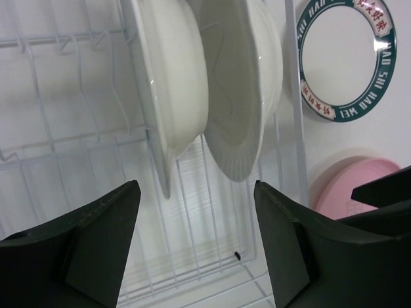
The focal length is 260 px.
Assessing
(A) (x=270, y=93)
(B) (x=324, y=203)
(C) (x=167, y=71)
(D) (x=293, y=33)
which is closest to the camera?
(C) (x=167, y=71)

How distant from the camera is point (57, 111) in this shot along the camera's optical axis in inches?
10.32

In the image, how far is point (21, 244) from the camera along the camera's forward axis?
6.0 cm

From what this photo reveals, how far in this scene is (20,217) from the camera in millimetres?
269

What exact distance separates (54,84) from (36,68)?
21 mm

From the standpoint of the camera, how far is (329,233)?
7.0 centimetres

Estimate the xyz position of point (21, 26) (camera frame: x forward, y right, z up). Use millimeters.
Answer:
(241, -173, 120)

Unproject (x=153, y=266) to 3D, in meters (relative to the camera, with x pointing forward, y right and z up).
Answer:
(0.328, -0.066, -0.144)

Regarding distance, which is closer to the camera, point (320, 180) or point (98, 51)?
point (98, 51)

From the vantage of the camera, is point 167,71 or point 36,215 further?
point 36,215

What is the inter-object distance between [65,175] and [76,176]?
0.034 feet

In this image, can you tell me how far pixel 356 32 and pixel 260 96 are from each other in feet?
1.022

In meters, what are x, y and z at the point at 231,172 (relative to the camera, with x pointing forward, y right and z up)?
(0.201, 0.020, -0.014)

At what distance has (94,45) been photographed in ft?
0.858

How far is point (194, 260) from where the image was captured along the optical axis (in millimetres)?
344

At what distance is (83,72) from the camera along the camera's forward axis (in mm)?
263

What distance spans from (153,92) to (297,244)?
82mm

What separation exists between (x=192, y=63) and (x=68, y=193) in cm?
21.7

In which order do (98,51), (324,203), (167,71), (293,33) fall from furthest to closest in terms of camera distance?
(324,203)
(293,33)
(98,51)
(167,71)

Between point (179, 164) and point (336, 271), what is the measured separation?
263 mm

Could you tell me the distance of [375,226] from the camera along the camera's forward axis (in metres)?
0.179

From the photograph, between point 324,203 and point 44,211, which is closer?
point 44,211

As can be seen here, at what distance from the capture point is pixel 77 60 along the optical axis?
0.259m
